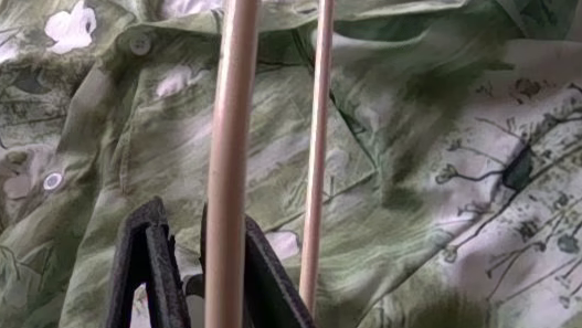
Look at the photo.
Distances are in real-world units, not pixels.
dist point (179, 29) to point (150, 18)?
~3.3 cm
Given 73 cm, is point (553, 232) nearer the camera than that?
yes
Point (150, 18) vs point (55, 314): is the first one nearer the camera?
no
Pick the farther one: point (179, 29) or point (382, 157).
point (179, 29)
Find out if point (452, 91) is farther than 20 cm from the camera
yes
From where this photo was taken, how far away is point (433, 118)?
~34.5 cm
